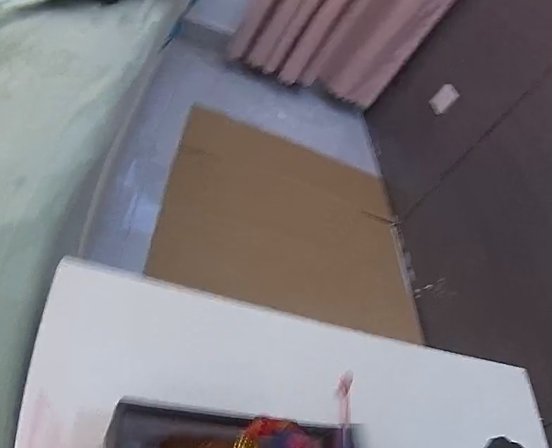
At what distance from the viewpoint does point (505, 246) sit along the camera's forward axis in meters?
0.90

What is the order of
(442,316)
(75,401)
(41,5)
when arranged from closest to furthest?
(75,401), (41,5), (442,316)

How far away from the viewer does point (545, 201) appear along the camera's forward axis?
0.83 meters

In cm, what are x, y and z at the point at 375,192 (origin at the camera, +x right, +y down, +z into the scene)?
(32.5, -11.2, 142.1)

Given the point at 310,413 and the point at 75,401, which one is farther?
the point at 310,413

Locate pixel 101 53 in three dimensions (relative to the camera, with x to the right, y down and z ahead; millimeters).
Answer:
(-203, -208, 454)

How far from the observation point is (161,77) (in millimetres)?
1340

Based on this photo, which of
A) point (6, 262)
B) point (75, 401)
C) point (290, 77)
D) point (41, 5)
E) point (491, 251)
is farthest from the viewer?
point (290, 77)

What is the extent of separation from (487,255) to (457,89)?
1.990 feet

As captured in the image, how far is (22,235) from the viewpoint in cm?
25.5

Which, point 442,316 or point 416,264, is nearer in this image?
point 442,316

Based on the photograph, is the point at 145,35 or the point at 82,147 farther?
the point at 145,35

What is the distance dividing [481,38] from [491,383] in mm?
1238

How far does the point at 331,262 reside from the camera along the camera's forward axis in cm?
107.9

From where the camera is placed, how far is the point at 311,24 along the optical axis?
1.43m

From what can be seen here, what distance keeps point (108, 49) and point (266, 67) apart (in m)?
1.17

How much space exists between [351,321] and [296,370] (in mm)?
726

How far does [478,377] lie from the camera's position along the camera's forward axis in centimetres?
35.2

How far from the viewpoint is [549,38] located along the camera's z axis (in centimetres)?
93.5

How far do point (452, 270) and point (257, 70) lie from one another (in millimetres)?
1105

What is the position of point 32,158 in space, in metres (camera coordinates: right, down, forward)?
(-0.190, -0.061, 0.303)

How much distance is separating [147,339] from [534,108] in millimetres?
1065

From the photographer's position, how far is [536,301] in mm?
767
